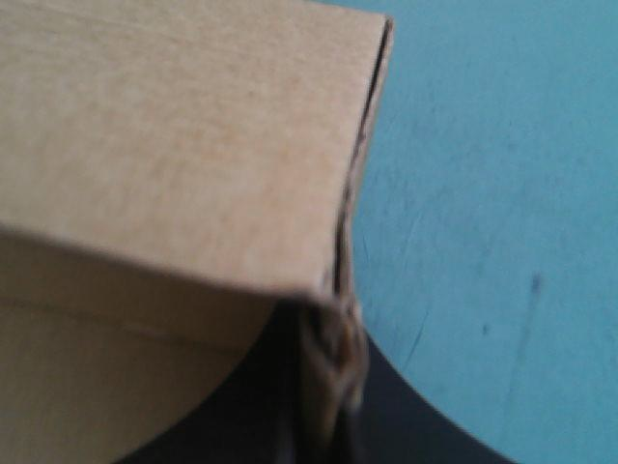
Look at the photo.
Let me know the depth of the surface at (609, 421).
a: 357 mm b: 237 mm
b: 237 mm
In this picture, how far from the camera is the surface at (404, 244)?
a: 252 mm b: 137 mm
a: 252 mm
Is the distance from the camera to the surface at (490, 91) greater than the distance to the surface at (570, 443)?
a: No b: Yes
b: Yes
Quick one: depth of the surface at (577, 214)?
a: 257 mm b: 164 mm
a: 257 mm
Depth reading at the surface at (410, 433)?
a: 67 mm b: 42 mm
a: 67 mm
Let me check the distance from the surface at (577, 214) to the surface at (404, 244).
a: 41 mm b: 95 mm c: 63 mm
b: 95 mm
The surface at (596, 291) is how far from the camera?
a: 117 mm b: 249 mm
b: 249 mm
